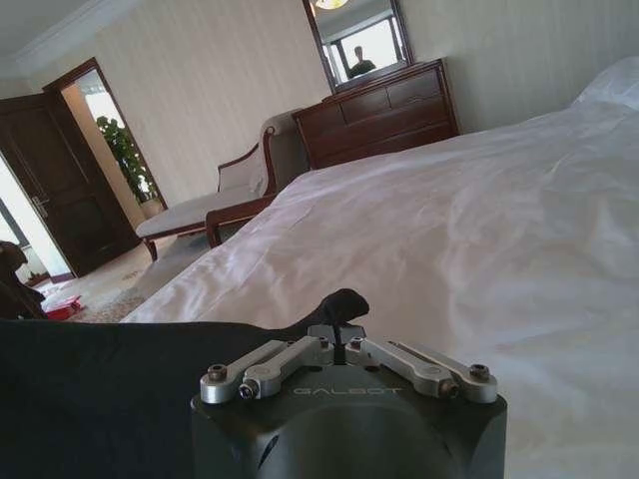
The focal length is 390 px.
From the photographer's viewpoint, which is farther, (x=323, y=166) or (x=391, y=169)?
(x=323, y=166)

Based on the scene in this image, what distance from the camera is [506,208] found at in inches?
24.26

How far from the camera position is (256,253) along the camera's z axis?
875mm

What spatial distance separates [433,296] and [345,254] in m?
0.23

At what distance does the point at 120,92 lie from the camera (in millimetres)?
4064

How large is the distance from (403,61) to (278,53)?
42.77 inches

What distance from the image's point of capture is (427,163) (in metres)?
1.08

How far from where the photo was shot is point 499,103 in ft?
9.64

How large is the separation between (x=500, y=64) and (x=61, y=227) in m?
4.55

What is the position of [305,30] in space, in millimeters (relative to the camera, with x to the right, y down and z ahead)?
(-80, -1747, 3197)

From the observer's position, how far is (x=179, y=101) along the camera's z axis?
12.711ft

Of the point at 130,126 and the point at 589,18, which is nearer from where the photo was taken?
the point at 589,18

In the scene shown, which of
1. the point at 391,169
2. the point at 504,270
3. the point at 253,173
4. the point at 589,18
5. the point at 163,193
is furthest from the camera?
the point at 163,193

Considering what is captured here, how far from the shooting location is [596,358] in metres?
0.34

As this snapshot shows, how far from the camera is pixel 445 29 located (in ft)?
9.38

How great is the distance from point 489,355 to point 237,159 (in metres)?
3.78

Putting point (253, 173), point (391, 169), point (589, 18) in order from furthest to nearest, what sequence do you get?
point (253, 173), point (589, 18), point (391, 169)

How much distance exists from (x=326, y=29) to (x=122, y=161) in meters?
3.29

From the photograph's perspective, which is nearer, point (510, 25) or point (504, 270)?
point (504, 270)

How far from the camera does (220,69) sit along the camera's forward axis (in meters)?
3.59

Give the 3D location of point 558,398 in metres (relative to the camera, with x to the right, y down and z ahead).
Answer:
(0.200, 0.128, 0.317)

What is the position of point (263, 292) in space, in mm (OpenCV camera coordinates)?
(-89, 87, 674)

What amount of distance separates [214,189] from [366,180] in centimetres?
330.4
